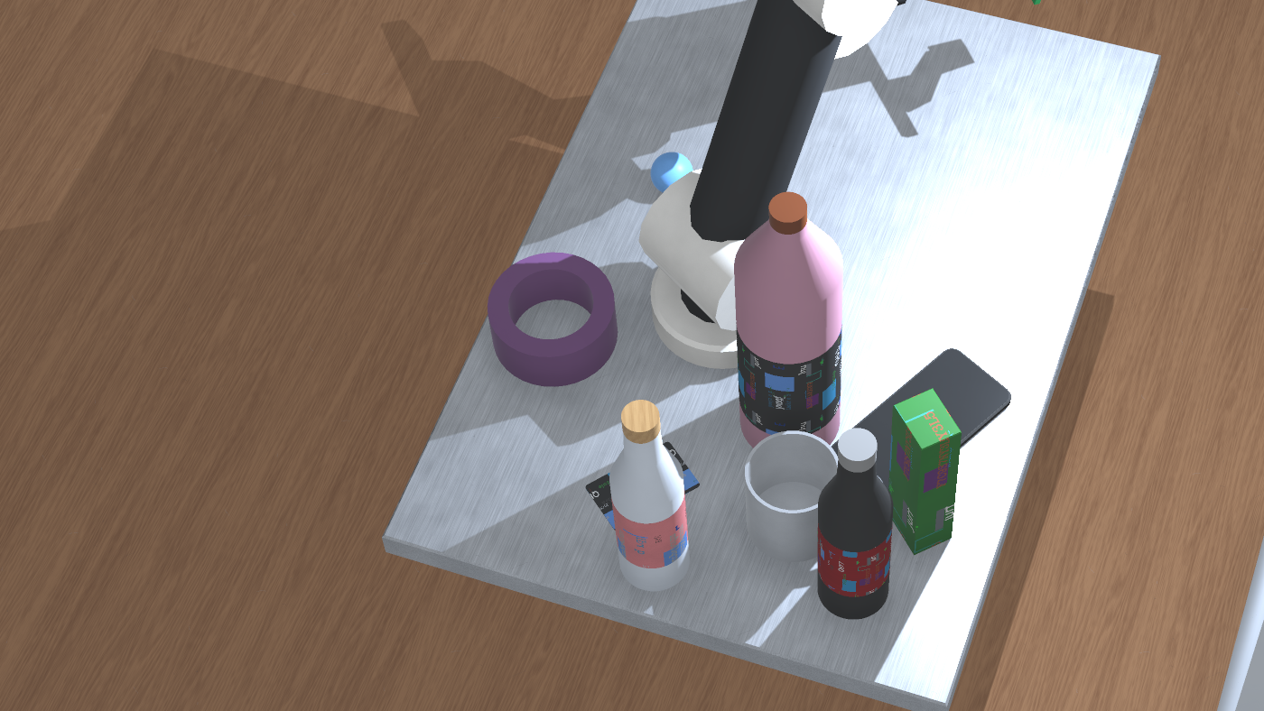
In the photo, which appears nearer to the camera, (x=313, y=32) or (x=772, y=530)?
(x=772, y=530)

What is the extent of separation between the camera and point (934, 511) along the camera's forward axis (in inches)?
84.83

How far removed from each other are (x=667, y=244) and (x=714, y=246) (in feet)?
0.16

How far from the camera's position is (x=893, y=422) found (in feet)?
6.90

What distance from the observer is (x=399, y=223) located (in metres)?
3.42

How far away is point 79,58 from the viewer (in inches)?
142.06

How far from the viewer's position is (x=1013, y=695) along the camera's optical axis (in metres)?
2.99

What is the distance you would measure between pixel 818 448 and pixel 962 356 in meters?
0.20

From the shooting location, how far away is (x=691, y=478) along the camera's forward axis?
2.26 meters

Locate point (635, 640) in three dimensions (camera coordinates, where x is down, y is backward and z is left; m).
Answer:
(0.335, -3.059, -0.004)

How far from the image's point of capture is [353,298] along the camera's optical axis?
3356mm

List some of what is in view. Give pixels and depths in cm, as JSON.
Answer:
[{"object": "bottle", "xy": [854, 531], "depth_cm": 205.4}, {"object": "box", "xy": [924, 470], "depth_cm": 208.9}]

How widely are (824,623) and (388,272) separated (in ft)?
4.38

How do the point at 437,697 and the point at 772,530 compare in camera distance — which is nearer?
the point at 772,530

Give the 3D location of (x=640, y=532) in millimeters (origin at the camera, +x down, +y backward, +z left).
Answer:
(145, -2116, -7)

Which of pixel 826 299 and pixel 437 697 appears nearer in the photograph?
pixel 826 299

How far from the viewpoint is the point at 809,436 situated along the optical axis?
85.70 inches

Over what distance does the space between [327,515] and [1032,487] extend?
2.817 ft
